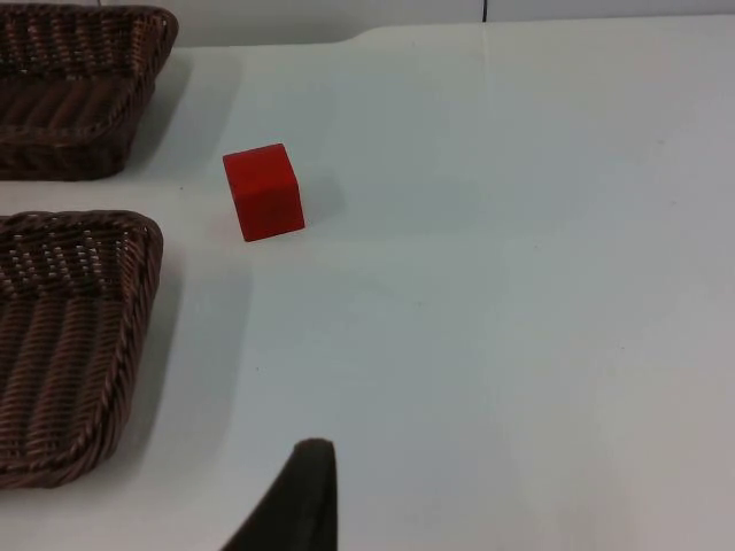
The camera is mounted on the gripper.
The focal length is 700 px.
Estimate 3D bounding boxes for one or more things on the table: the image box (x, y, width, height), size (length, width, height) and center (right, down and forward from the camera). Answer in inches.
- red cube: [223, 143, 82, 98]; [1.9, 1.8, 1.9]; [-3.1, -2.4, 21.4] in

